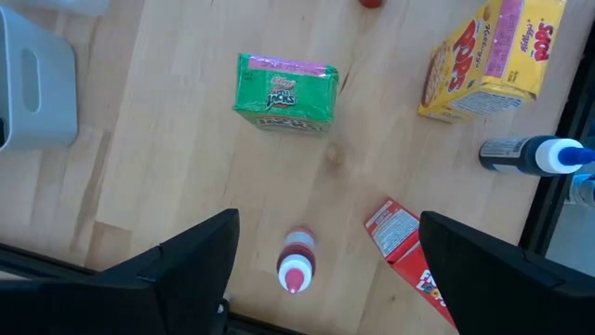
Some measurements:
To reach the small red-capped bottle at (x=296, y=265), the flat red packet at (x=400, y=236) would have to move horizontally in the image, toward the left.
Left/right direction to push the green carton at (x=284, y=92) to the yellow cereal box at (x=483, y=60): right.
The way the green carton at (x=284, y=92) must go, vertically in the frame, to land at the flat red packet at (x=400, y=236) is down.
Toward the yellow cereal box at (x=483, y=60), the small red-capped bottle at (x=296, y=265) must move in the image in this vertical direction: up.
